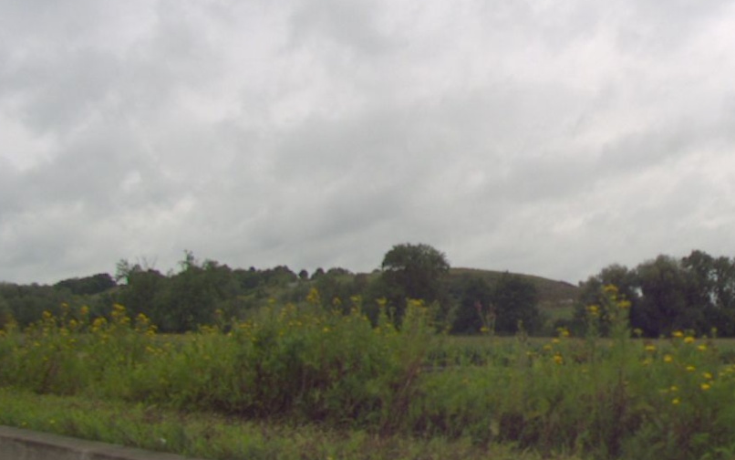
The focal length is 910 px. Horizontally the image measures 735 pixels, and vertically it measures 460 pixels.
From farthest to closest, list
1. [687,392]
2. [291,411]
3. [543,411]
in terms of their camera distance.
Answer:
[291,411] → [543,411] → [687,392]

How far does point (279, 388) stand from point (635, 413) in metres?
3.00

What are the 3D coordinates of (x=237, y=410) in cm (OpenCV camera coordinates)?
(-92, 127, 671)

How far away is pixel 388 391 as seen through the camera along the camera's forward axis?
5.59 metres

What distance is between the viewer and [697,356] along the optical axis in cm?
427

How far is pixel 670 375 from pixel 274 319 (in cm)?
412

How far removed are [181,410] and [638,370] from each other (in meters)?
3.90

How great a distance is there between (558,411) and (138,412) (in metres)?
3.71

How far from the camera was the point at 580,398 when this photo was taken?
180 inches

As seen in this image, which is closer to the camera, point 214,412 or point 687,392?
point 687,392

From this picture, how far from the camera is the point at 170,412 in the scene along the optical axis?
7122mm

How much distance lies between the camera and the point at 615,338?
4362 millimetres

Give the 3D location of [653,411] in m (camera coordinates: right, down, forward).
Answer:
(1.47, 0.90, 4.49)

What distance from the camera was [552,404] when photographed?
182 inches

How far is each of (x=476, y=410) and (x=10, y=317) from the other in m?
9.25

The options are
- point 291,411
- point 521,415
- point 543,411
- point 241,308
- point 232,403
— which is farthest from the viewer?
point 241,308

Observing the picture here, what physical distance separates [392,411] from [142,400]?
270cm

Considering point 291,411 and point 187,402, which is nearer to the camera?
point 291,411

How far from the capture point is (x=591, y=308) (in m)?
4.51

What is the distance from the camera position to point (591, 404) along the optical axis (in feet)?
14.5

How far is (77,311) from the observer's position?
31.9 feet

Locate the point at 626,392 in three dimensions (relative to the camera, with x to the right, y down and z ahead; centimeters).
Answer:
(134, 82, 453)

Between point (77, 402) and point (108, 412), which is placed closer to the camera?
point (108, 412)
